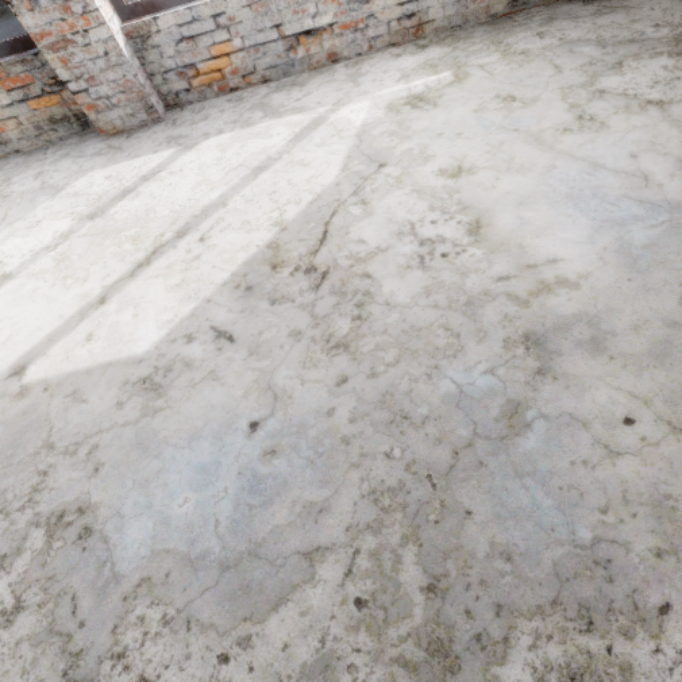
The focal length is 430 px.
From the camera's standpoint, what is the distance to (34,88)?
400 centimetres

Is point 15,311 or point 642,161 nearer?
point 642,161

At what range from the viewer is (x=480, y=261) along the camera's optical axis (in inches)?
86.9

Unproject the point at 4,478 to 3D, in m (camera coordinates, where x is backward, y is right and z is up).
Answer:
(-2.14, -1.56, -0.64)

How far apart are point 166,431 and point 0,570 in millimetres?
802

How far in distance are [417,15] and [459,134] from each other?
1.71 m

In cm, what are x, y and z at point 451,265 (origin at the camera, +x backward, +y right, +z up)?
(-224, 59, 40)

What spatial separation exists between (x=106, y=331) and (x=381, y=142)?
219 centimetres

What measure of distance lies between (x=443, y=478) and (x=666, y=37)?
3.71 m

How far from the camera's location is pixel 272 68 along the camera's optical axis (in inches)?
158

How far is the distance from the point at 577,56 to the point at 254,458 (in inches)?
144

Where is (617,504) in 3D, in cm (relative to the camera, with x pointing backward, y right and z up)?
(-142, 95, -56)

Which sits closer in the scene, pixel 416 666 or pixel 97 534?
pixel 416 666

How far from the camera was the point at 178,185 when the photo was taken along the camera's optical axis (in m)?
3.37

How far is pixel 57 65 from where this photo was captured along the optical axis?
3699 mm

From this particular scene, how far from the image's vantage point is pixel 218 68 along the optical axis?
13.1 ft

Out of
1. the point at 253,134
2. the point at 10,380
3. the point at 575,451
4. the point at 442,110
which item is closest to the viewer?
the point at 575,451

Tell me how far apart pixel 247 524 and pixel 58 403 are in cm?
132

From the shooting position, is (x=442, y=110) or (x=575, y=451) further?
(x=442, y=110)

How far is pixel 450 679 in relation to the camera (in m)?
1.28

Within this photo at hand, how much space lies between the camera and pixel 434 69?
11.6 ft

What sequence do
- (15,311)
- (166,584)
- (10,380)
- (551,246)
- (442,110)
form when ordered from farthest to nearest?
1. (442,110)
2. (15,311)
3. (10,380)
4. (551,246)
5. (166,584)

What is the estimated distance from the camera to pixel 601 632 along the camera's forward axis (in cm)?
125
